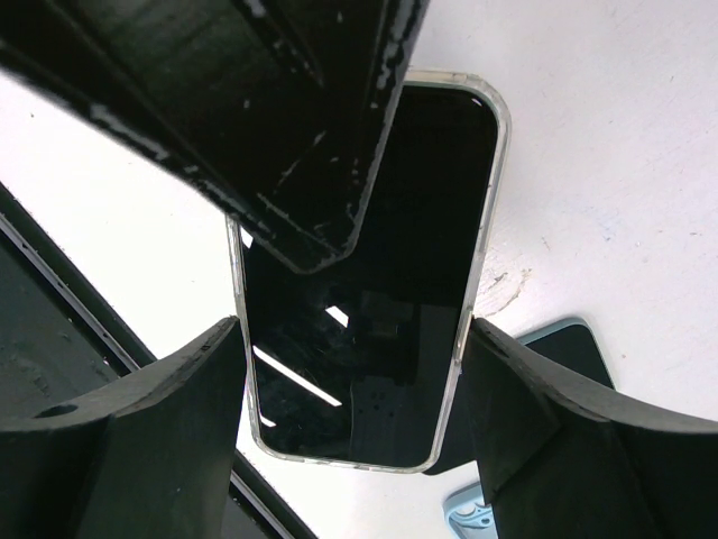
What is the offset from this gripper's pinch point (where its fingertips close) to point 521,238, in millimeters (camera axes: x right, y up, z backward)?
(101, 39, -120)

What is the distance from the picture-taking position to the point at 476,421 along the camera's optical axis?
13.0cm

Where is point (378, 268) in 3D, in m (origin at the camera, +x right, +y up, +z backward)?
(0.005, 0.001, -0.128)

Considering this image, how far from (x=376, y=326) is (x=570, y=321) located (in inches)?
7.60

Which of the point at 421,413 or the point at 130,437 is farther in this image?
the point at 421,413

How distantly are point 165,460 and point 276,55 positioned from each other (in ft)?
0.236

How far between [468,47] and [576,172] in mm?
95

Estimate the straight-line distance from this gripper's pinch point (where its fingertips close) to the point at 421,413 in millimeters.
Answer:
38

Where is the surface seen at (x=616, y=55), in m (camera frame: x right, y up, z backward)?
(0.141, 0.120, -0.238)

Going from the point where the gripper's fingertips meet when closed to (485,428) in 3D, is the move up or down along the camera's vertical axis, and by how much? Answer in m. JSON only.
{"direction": "down", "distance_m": 0.026}

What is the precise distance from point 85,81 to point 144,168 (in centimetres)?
25.3

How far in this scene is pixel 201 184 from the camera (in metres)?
0.068

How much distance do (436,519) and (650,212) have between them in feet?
0.860

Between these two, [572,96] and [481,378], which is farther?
[572,96]

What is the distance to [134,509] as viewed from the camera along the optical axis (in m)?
0.070

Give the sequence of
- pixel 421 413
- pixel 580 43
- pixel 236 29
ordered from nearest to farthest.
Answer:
1. pixel 236 29
2. pixel 421 413
3. pixel 580 43

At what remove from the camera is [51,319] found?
31.5cm

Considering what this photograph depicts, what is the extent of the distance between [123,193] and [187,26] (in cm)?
26.8

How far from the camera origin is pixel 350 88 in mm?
61

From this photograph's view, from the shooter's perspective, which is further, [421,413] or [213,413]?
[421,413]

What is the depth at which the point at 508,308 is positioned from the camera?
0.282m

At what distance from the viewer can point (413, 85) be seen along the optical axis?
0.105 meters

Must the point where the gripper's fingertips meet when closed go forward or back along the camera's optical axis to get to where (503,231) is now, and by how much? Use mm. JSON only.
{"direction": "forward", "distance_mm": 120}

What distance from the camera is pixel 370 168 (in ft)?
0.240

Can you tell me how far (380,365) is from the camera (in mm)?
142

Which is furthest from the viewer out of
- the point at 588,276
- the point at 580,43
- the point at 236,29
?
the point at 588,276

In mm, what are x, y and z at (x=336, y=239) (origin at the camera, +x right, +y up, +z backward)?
(-5, 6, -86)
